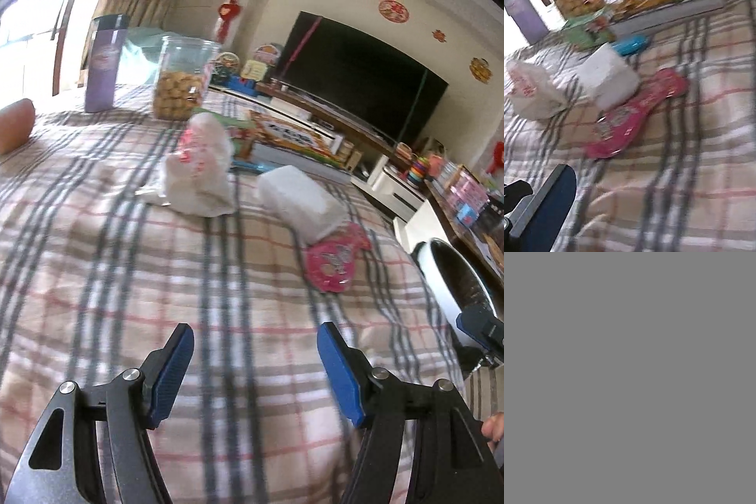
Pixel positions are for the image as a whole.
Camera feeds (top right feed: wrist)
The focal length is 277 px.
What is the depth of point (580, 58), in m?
0.397
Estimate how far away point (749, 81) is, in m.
0.196
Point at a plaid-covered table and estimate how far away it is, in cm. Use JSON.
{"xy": [661, 211], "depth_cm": 16.5}
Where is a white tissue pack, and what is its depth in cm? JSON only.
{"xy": [610, 74], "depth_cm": 24.8}
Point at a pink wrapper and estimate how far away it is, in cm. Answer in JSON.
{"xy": [636, 114], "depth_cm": 22.7}
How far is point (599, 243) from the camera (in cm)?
16.2
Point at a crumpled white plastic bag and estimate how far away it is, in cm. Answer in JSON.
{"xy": [533, 90], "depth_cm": 29.2}
